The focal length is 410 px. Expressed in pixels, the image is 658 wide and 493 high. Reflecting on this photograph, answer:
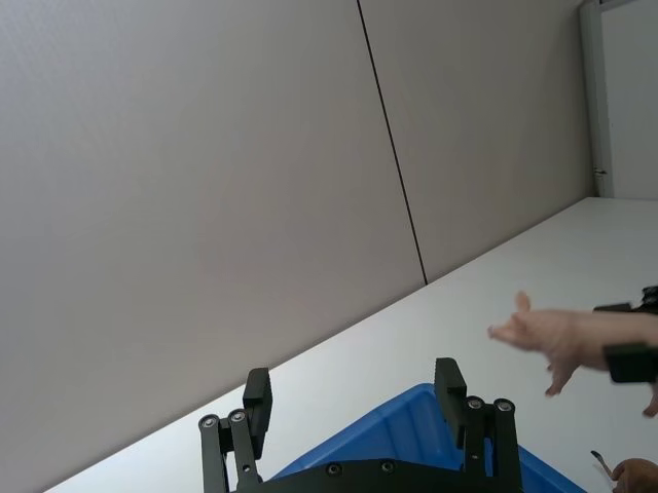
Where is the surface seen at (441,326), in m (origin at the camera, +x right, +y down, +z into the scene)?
(0.148, 0.115, 0.541)

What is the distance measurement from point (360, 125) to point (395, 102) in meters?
0.070

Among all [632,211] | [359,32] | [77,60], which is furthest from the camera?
[632,211]

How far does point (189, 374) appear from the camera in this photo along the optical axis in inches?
20.35

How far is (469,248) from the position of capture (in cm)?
70.8

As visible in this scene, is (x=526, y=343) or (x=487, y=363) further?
(x=487, y=363)

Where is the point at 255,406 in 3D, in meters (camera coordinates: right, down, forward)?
(-0.030, 0.066, 0.161)

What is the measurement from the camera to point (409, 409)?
1.096 feet

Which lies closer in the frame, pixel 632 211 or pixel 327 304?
pixel 327 304

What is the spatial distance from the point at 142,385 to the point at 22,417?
120 millimetres

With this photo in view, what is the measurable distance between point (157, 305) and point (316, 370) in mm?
214

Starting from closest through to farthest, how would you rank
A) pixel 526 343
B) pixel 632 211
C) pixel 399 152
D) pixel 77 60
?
pixel 526 343, pixel 77 60, pixel 399 152, pixel 632 211

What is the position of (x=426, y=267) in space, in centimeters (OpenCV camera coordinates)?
(15.8, 4.5, 67.3)

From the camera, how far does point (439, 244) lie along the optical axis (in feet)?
2.223

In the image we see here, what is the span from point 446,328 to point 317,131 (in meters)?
0.315

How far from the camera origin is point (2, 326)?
41.9cm

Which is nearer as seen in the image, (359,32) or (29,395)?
(29,395)

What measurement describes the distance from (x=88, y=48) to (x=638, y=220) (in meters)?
0.822

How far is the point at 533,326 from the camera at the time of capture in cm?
22.7

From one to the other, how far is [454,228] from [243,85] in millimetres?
408

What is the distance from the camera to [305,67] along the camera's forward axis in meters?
0.531

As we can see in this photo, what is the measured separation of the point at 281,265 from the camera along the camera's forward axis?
0.555 meters

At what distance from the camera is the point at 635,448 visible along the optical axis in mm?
313
